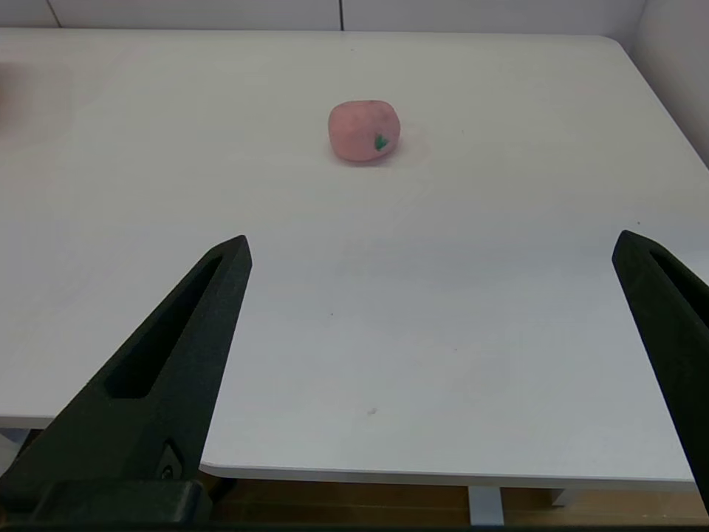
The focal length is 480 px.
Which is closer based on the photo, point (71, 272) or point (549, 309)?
point (549, 309)

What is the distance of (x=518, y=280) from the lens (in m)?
0.324

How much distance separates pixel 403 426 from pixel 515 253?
158 mm

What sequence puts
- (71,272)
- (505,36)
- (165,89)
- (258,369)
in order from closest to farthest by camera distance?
(258,369), (71,272), (165,89), (505,36)

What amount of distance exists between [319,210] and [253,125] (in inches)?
6.08

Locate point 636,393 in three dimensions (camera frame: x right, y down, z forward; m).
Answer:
(0.161, 0.073, 0.261)

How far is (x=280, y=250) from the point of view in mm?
358

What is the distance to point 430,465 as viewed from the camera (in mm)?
242

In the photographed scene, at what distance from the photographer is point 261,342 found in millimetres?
301

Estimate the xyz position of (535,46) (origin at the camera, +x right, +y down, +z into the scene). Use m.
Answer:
(0.232, -0.281, 0.595)

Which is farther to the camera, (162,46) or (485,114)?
(162,46)

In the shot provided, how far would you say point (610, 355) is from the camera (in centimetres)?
27.8

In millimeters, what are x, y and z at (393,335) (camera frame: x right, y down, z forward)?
(25, 44, 298)

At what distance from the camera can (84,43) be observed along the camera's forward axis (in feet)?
2.151

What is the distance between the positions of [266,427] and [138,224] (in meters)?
0.213

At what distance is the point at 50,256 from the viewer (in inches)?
14.45

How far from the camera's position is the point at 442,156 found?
0.433 meters

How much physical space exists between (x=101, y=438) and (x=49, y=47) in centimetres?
74.7

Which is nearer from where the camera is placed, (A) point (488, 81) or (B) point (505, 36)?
(A) point (488, 81)

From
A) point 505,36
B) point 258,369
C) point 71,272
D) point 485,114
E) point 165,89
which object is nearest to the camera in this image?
point 258,369

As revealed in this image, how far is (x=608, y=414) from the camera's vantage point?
253 mm

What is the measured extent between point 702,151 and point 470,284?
31.7cm

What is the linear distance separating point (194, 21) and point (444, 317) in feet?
1.928
